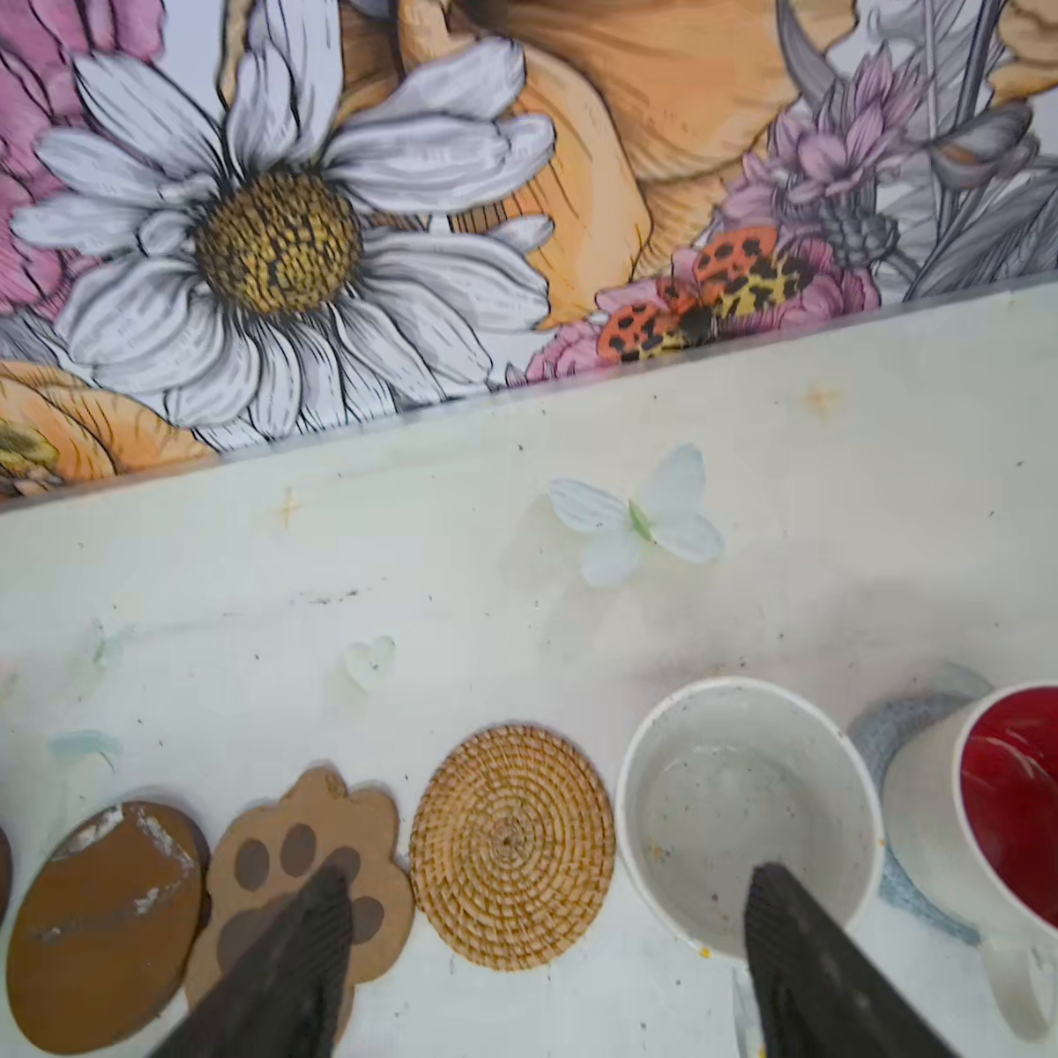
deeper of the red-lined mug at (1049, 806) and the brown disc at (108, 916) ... the brown disc
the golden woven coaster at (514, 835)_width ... 10.5 centimetres
